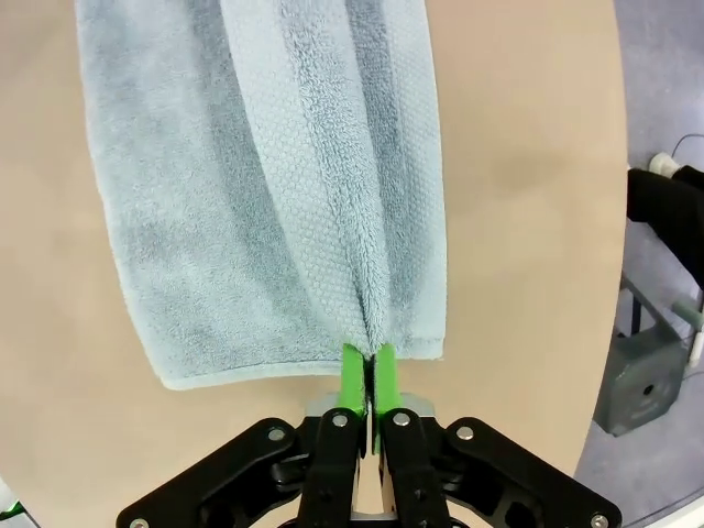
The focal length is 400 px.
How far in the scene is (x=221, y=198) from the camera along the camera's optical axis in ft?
0.586

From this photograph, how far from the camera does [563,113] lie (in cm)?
16.6

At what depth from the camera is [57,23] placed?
0.142 meters

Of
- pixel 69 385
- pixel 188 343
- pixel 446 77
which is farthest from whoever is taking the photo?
pixel 69 385

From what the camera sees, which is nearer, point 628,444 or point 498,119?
point 498,119

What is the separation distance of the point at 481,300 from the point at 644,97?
127.3cm

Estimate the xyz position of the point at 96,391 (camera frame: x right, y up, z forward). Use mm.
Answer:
(-177, -81, 224)

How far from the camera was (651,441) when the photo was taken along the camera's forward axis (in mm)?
1456

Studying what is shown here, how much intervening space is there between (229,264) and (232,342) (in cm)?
4.3

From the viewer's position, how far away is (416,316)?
0.650ft

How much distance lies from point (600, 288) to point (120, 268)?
268 millimetres

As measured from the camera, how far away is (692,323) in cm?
108.9

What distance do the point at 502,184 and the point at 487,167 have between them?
0.43 inches

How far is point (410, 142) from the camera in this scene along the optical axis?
171mm

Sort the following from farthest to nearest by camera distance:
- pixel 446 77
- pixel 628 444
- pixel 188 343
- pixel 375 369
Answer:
pixel 628 444 → pixel 188 343 → pixel 446 77 → pixel 375 369

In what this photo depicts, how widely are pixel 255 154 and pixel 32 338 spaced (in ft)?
0.691

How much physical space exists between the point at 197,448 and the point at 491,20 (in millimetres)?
304

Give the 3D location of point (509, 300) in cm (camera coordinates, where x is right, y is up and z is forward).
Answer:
(8.2, -1.5, 20.1)

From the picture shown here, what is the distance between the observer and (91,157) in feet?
0.560

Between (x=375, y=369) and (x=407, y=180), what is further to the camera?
(x=407, y=180)

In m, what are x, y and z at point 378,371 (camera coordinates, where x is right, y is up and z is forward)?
(0.008, -0.033, 0.130)

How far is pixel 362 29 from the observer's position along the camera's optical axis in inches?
5.96

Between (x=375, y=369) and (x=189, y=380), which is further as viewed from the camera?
(x=189, y=380)
